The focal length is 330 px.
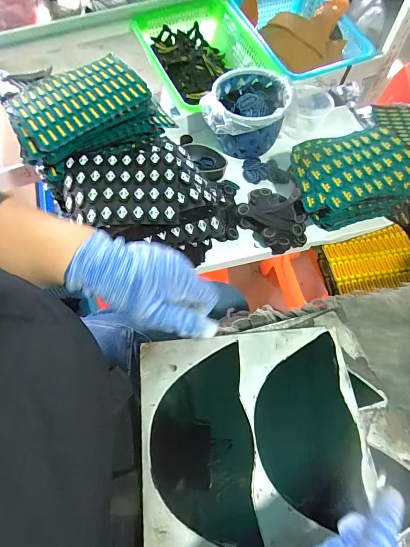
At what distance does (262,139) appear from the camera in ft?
2.37

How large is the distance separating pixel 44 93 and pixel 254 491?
24.89 inches

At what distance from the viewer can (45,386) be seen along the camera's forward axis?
0.21 metres

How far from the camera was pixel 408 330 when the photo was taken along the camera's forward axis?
1.238ft

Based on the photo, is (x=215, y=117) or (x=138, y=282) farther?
(x=215, y=117)

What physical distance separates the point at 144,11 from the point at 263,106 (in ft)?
1.70

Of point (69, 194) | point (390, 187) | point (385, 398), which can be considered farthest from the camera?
point (390, 187)

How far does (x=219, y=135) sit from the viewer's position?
2.416ft

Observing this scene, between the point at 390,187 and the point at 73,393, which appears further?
the point at 390,187

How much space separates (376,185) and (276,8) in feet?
2.46

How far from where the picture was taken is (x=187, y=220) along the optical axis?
53.2 cm

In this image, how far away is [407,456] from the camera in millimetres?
300

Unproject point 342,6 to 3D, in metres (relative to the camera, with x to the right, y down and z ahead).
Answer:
(0.388, -0.752, 0.953)

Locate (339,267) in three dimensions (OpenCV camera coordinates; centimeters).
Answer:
(25.8, -1.2, 64.1)

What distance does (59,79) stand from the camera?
576 mm

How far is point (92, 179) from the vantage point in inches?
20.52

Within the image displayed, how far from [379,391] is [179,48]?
1050 millimetres

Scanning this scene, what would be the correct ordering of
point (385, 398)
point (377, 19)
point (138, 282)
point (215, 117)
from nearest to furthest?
point (138, 282)
point (385, 398)
point (215, 117)
point (377, 19)

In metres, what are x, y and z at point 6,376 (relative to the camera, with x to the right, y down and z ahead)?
(-0.114, 0.059, 0.190)

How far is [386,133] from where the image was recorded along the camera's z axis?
66.3 centimetres

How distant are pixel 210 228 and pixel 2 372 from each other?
1.320ft

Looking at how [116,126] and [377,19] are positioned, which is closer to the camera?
[116,126]

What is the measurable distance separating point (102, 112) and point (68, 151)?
0.08m
